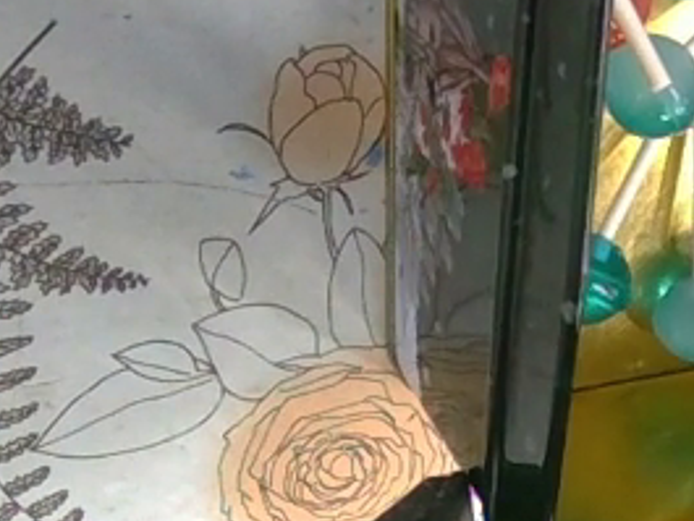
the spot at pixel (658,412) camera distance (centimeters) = 18
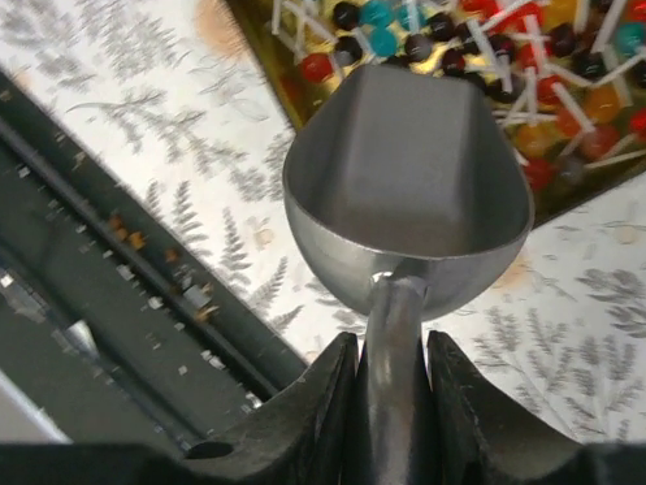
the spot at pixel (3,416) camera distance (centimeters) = 40
